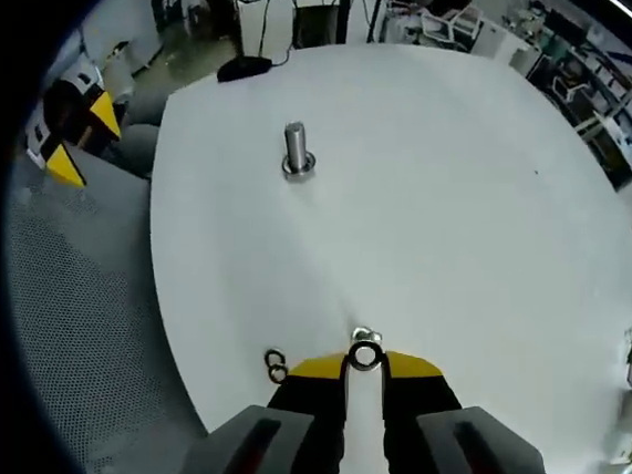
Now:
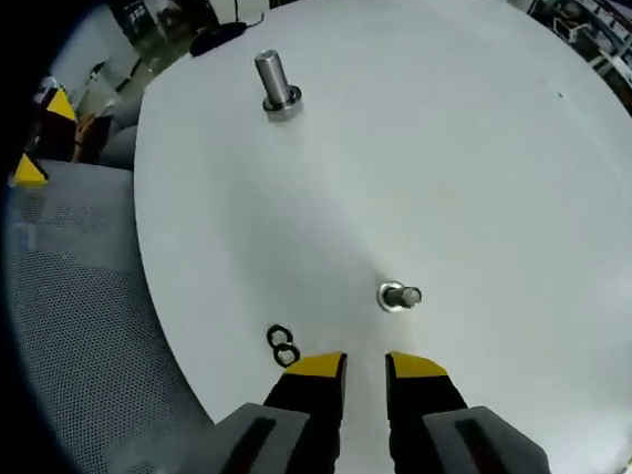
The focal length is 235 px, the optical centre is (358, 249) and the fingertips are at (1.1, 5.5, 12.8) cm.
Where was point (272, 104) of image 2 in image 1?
[290, 168]
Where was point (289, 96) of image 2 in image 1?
[305, 163]
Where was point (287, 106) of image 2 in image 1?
[302, 172]
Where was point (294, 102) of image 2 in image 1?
[309, 169]
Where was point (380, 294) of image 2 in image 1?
[353, 335]
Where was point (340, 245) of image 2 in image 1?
[328, 294]
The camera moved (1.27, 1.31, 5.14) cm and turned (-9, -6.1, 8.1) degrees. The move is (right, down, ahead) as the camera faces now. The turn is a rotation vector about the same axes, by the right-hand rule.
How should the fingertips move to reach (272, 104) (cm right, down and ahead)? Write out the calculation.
Same point in image 1: (290, 168)
Lens distortion: too large to triangulate
Depth ~ 16.2 cm
Right of the camera ~ -7.3 cm
Down from the camera ~ -12.4 cm
From the fingertips = (right, down, depth) - fingertips = (-7.3, -12.4, 16.2) - (1.1, 5.5, 12.8) = (-8.4, -17.9, 3.4) cm
Is that point where the fingertips would close? no
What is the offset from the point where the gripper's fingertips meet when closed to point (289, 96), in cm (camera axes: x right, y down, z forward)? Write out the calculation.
Same point in image 1: (305, 163)
Lens distortion: too large to triangulate
Depth ~ 16.1 cm
Right of the camera ~ -5.8 cm
Down from the camera ~ -12.9 cm
From the fingertips = (right, down, depth) - fingertips = (-5.8, -12.9, 16.1) - (1.1, 5.5, 12.8) = (-6.9, -18.4, 3.3) cm
Is that point where the fingertips would close? no
